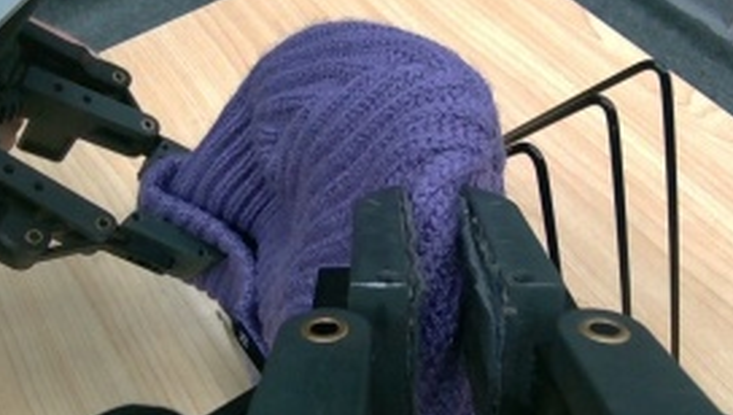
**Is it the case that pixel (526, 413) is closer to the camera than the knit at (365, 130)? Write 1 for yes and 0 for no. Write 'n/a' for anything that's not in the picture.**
1

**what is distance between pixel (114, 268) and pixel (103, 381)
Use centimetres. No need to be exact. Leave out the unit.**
7

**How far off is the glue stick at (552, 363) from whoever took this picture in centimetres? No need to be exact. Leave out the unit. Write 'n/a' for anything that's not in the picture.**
n/a

